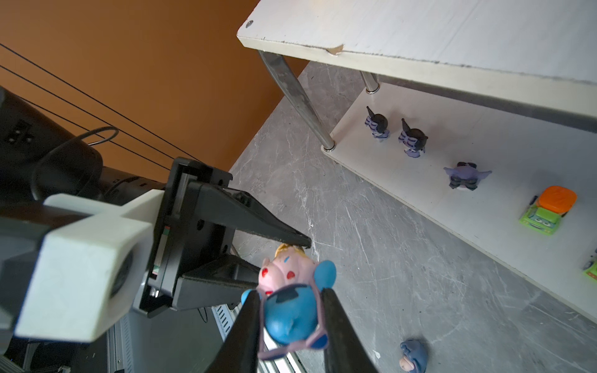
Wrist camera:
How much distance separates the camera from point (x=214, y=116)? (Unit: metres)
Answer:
Estimated at 0.689 metres.
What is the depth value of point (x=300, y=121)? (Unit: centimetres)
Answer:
66.6 centimetres, roughly.
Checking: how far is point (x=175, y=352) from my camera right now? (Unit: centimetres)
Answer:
About 57.9 centimetres from the camera.
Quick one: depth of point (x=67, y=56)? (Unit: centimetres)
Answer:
Approximately 45.3 centimetres.
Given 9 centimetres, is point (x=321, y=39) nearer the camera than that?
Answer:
no
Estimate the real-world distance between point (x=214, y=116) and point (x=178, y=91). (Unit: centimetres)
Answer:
Looks like 12.1 centimetres.
